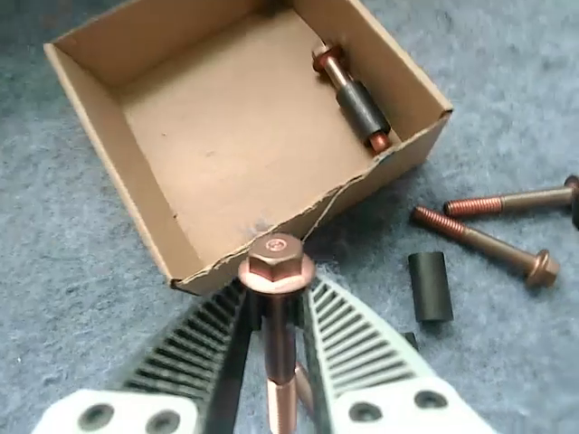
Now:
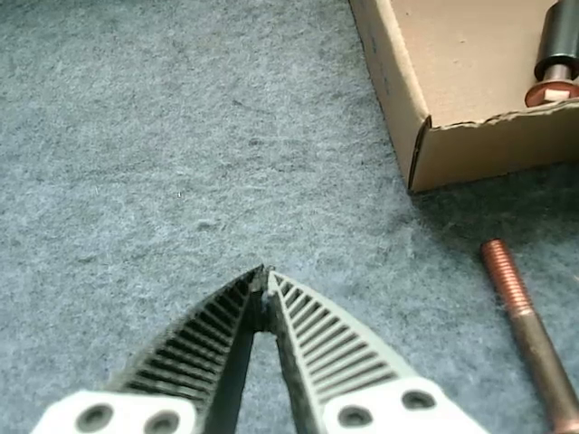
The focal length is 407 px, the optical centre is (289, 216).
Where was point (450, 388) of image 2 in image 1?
out of view
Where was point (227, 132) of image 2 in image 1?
[44, 287]
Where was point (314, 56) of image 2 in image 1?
[98, 193]
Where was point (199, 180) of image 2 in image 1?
[33, 339]
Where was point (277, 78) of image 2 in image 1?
[73, 222]
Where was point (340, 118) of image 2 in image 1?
[135, 247]
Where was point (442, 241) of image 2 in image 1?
hidden
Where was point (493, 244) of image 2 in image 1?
hidden
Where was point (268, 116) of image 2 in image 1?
[75, 261]
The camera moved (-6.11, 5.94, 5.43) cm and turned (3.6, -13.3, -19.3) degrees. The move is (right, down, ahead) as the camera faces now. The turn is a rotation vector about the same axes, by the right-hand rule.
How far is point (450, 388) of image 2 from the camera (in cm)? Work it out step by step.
In image 1: out of view, so can't triangulate
Depth by eye ≈ 14.3 cm
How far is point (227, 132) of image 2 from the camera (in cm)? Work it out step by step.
In image 1: (44, 287)
Lens distortion: small
Corrected for the turn = (44, 287) rotated by (-3.6, 13.3, 19.3) degrees = (144, 242)
Parallax in y = 242 - 132 = 110 px
Pixels from centre = 242 - 216 = 26 px
Depth = (focal length · move down - pixels from centre · move ahead) / parallax = (407 · 5.94 - 26 · 5.43) / 110 = (2417.58 - 141.18) / 110 = 2276.4 / 110 = 20.7 cm
